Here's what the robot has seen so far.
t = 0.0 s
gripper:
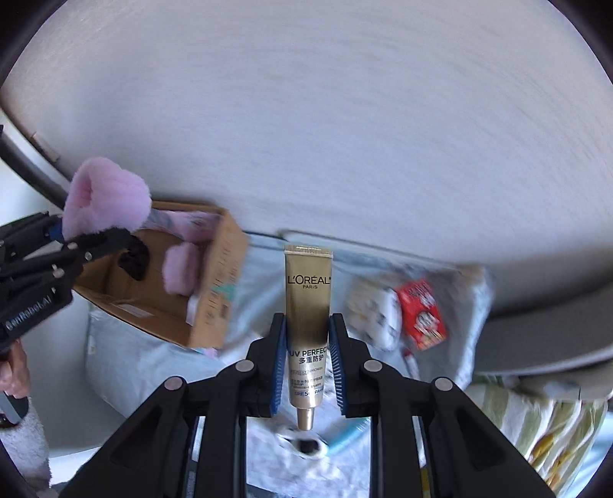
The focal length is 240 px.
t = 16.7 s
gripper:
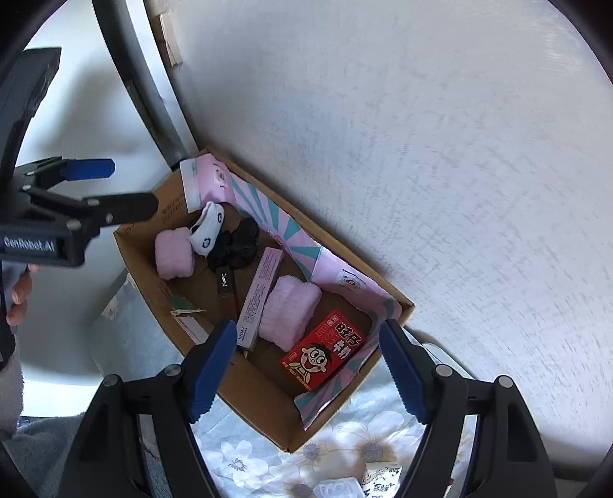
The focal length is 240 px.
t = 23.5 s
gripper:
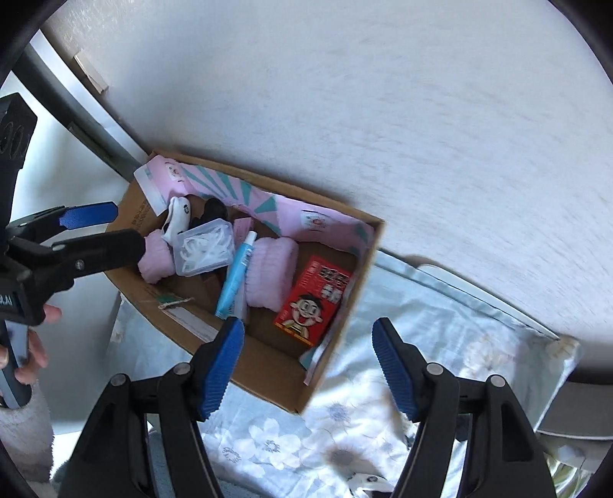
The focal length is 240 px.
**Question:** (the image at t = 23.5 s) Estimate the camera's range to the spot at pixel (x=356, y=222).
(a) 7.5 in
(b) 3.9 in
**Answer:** (a)

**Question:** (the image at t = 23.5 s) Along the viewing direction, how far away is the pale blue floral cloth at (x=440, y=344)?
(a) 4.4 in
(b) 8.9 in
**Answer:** (b)

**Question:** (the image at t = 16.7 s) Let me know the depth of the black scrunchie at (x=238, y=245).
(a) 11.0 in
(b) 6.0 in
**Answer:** (a)

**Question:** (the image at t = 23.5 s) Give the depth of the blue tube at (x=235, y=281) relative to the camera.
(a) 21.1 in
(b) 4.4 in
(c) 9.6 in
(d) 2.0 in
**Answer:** (c)

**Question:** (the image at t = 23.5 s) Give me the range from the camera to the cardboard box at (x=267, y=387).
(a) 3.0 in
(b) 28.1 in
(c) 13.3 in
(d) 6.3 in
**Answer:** (d)

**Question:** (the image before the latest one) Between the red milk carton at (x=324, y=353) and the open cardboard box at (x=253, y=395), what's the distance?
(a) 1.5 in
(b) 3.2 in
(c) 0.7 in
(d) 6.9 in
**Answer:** (b)

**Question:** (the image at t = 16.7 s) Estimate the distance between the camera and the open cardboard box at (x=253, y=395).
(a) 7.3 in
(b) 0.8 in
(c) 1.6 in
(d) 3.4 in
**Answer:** (a)

